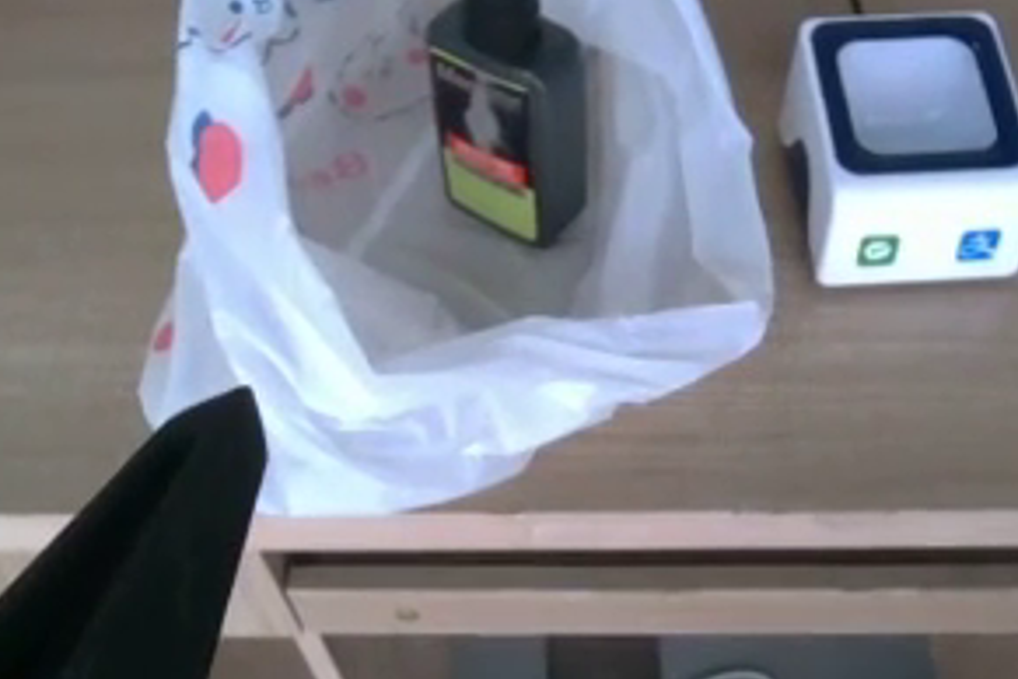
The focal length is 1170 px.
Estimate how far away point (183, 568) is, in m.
0.11
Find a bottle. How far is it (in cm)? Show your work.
Location: (502, 50)
Opposite edges: (436, 95), (583, 82)
Apparent size = √((583 − 436)² + (95 − 82)²) = 148 px
Real size ≈ 6.4 cm
Distance = focal length × real size ÷ apparent size = 1170 × 6.4 ÷ 148 = 50.6 cm
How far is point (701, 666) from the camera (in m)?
1.20
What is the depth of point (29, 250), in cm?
54.9
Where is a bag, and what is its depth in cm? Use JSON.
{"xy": [376, 383], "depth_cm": 37.6}
